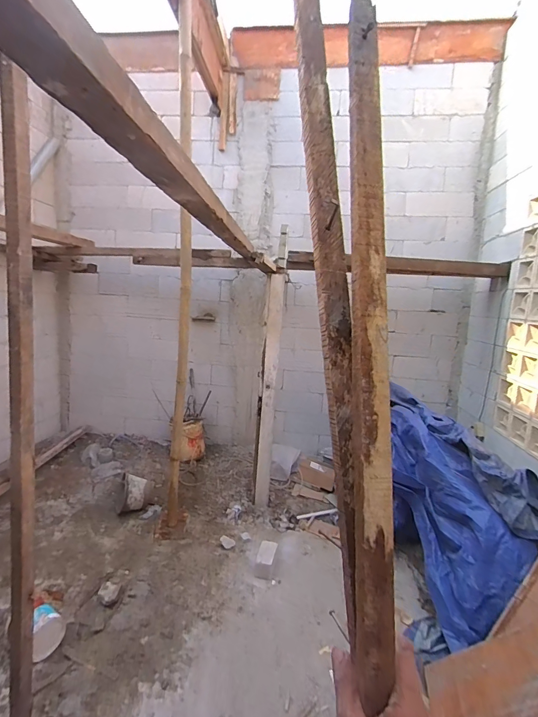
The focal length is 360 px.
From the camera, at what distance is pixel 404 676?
0.32m

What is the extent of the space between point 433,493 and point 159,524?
1.79 meters

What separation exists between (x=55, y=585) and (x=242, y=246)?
2101 millimetres

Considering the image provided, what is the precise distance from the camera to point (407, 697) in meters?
0.31

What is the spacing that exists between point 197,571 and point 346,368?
2.20 m

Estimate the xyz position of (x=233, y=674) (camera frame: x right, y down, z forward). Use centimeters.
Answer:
(-15.6, 138.4, 163.4)

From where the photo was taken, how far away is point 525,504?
188.7 centimetres

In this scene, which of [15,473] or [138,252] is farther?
[138,252]

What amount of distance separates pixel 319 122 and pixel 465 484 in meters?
2.21

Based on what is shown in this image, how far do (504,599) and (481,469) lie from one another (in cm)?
58.0

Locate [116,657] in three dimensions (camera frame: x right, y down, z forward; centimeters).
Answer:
(-68.2, 132.8, 164.2)

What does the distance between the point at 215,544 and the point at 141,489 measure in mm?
670

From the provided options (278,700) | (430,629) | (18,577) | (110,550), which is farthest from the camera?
(110,550)

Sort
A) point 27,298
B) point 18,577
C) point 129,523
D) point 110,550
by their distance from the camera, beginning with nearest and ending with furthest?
point 27,298 → point 18,577 → point 110,550 → point 129,523

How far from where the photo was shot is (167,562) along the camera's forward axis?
2160 millimetres

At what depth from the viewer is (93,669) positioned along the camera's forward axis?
1588mm

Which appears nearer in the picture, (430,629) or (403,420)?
(430,629)

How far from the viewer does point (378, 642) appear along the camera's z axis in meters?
0.31

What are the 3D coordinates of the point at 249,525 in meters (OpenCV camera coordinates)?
(-0.141, 1.161, 2.565)

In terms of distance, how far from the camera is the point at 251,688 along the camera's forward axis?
61.96 inches

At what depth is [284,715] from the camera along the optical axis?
146.2 cm

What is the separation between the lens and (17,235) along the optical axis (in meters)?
1.00

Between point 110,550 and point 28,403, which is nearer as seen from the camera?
point 28,403
